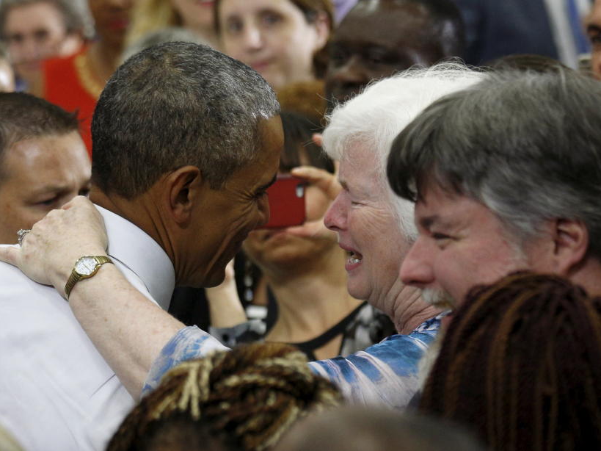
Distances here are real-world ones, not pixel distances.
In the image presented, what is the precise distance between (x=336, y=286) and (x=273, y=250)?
281 mm

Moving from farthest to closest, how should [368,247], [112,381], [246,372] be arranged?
[368,247], [112,381], [246,372]

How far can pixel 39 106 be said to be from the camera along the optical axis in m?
6.79

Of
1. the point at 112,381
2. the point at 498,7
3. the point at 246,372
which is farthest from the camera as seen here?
the point at 498,7

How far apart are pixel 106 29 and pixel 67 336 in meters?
7.18

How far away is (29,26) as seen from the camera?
1353cm

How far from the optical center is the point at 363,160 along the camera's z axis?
17.2ft

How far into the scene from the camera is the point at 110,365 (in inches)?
172

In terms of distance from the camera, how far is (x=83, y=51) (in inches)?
459

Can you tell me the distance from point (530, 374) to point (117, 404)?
5.08 ft

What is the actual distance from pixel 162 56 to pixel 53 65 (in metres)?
6.61

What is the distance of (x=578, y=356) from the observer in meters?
3.04

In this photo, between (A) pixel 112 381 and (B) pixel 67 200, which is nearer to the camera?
(A) pixel 112 381

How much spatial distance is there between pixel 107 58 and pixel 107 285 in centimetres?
691

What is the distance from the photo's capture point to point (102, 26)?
1162 centimetres

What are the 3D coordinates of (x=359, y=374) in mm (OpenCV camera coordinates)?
(129, 329, 4535)

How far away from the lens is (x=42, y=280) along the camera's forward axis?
4.68 meters

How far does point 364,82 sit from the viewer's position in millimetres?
8679

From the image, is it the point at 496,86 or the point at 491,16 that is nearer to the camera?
the point at 496,86

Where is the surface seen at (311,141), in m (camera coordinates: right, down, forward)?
(0.04, -0.32, 7.96)

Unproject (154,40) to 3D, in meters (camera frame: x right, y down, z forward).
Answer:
(-0.72, -0.91, 10.19)

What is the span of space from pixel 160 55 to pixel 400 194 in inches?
42.8

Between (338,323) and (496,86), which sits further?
(338,323)
